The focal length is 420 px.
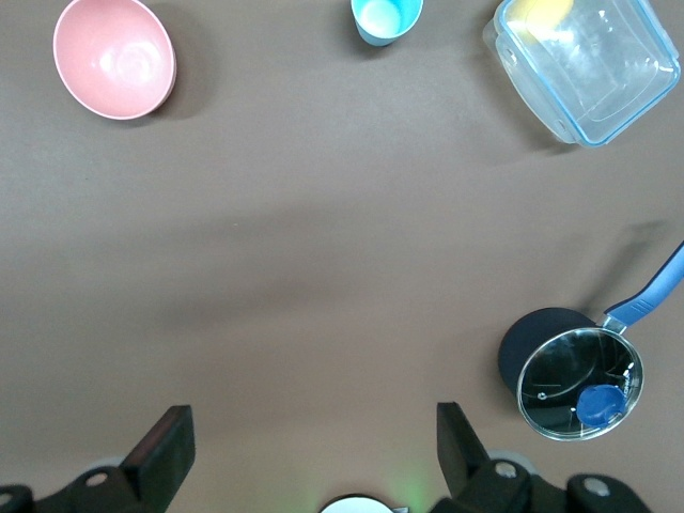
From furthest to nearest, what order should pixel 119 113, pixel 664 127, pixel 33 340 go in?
pixel 33 340 > pixel 664 127 > pixel 119 113

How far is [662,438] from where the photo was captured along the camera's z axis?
26.22 inches

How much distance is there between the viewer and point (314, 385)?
2.087 feet

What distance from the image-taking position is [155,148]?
1.792 ft

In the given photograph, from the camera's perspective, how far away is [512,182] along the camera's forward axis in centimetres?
56.1

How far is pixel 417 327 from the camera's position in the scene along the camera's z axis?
0.613 meters

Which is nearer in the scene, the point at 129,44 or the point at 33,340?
the point at 129,44

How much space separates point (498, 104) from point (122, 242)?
21.43 inches

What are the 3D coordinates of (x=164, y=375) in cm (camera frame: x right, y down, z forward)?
(-27.7, 18.0, 63.0)

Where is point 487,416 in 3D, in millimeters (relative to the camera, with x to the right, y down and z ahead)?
(227, 251, 653)

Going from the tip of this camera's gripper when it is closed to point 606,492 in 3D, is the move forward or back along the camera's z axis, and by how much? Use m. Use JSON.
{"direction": "back", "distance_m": 0.072}

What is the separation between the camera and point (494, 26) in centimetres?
48.3

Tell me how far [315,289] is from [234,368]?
0.178 meters

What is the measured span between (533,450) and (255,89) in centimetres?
69.4

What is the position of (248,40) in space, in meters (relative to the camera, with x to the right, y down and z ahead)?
(-0.121, -0.273, 0.515)

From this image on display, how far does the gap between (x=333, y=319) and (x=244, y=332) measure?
0.135 m

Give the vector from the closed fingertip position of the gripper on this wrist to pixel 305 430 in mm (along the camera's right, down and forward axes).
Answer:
(-52, 214, 493)

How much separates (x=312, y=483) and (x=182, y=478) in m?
0.623

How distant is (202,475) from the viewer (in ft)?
2.216

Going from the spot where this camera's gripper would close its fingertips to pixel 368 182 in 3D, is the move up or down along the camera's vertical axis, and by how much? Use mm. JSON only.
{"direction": "up", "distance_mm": 162}

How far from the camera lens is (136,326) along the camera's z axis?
2.001 feet

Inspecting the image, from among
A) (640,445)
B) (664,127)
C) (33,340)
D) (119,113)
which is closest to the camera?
(119,113)

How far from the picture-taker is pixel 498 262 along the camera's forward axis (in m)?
0.589

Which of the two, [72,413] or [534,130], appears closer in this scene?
[534,130]

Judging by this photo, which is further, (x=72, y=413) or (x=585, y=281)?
(x=72, y=413)

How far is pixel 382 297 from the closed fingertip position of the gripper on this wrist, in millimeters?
442

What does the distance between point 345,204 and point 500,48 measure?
26.6cm
